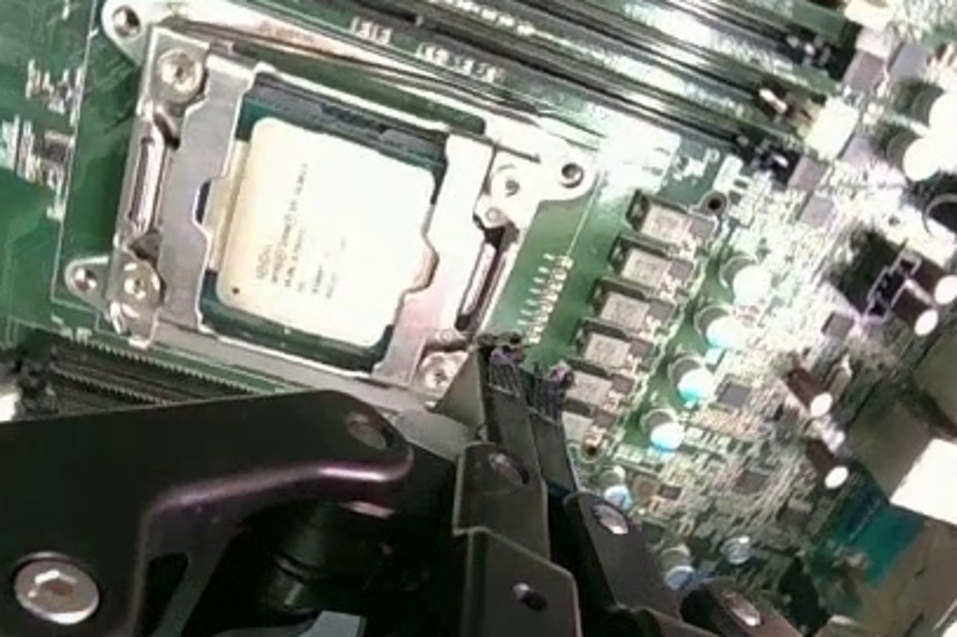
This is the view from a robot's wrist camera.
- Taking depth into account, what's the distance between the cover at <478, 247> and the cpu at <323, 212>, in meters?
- The distance is about 0.033 meters.
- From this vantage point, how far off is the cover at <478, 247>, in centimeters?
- Its depth is about 19.9 centimeters.
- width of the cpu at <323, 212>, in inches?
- Approximately 1.8 inches.
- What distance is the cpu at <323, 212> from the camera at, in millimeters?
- It's roughly 193 millimeters from the lens.
